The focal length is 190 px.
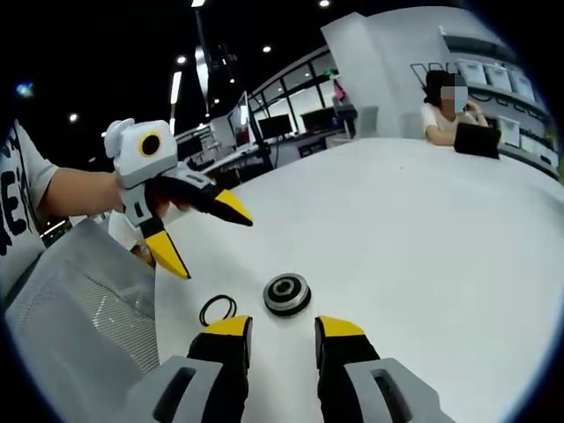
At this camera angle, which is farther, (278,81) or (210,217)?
(278,81)

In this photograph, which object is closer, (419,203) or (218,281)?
(218,281)

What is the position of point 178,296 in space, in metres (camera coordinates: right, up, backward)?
(-0.146, -0.099, -0.215)

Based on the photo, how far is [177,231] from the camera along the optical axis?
454mm

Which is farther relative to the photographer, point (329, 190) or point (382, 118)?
point (382, 118)

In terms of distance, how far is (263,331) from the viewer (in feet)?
0.483

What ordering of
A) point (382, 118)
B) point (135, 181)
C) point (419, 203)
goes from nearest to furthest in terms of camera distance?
point (135, 181), point (419, 203), point (382, 118)

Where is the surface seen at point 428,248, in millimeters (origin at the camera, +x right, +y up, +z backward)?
(168, -27, -167)

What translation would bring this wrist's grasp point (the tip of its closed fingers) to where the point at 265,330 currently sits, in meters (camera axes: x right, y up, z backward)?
(-0.020, -0.032, -0.023)

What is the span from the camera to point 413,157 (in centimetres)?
46.6

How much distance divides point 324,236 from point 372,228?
67 millimetres

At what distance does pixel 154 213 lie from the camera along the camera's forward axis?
0.507ft

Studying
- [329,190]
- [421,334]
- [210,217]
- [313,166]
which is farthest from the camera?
[313,166]

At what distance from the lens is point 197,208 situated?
20.0 cm

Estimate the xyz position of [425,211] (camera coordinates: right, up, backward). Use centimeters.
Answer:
(21.8, 2.2, -22.7)

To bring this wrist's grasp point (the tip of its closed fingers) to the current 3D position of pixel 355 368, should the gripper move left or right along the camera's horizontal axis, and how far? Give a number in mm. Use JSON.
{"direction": "right", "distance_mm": 22}

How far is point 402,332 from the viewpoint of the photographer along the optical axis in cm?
10.6

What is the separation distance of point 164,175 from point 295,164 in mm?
604

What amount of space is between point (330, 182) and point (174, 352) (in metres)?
0.439

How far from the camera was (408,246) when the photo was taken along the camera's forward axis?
0.182 meters

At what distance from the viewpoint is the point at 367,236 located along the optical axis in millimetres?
223

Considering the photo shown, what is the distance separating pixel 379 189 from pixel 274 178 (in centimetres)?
36.4

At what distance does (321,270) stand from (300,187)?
0.299 m

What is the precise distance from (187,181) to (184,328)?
16.8 cm

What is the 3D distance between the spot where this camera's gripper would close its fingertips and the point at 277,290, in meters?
0.038

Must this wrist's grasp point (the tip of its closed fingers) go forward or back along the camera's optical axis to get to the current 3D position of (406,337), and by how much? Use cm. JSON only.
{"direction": "back", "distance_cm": 2.5}

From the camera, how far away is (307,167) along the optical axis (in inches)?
24.22
